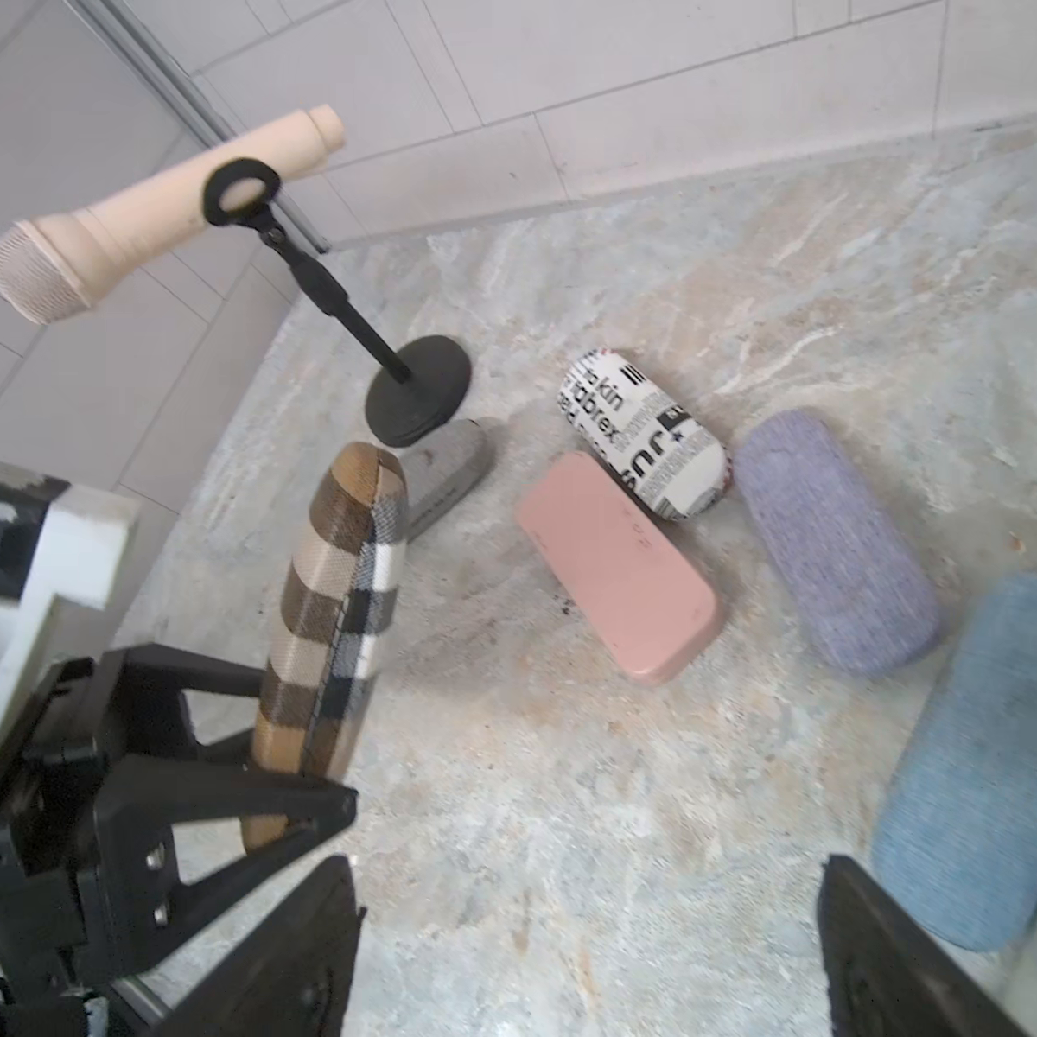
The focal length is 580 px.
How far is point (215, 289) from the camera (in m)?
0.74
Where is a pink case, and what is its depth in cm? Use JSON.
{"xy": [618, 567], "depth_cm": 37.3}
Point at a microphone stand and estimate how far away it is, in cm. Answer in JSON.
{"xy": [416, 401], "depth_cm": 55.2}
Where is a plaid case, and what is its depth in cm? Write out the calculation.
Position in the image: (340, 610)
Endpoints: (290, 772), (379, 448)
Size in the image = √((379 − 290)² + (772 − 448)²) = 336 px
Real size ≈ 12.2 cm
Distance = focal length × real size / size in the image = 580 × 12.2 / 336 = 21.1 cm
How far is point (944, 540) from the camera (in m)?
0.33
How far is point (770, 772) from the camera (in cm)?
31.7
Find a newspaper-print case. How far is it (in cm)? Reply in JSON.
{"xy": [639, 444], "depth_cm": 39.5}
